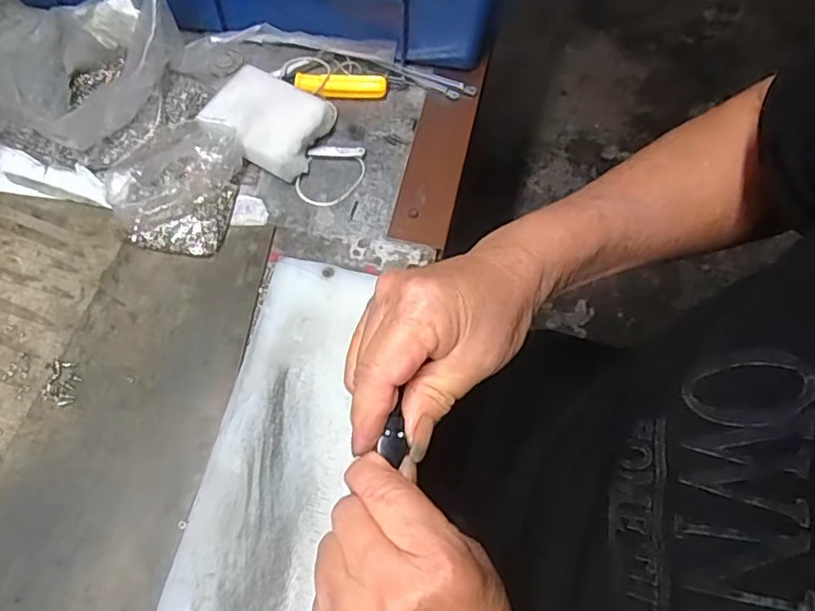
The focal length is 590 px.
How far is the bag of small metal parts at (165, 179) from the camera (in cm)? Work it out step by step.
Edge pixels: (103, 181), (238, 181)
Physical size across the view ~ 9.3 cm
Apparent size = 238 - 103 = 135 px
Depth = focal length * physical size / apparent size = 590 * 9.3 / 135 = 40.6 cm
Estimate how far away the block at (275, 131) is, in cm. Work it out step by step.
Edge pixels: (204, 107), (307, 170)
Physical size across the view ~ 8.7 cm
Apparent size = sqrt((307 - 204)**2 + (170 - 107)**2) = 121 px
Depth = focal length * physical size / apparent size = 590 * 8.7 / 121 = 42.4 cm
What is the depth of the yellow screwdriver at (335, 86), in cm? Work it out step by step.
Edge pixels: (293, 85), (388, 87)
Physical size across the view ~ 7.2 cm
Apparent size = sqrt((388 - 293)**2 + (87 - 85)**2) = 95 px
Depth = focal length * physical size / apparent size = 590 * 7.2 / 95 = 44.7 cm
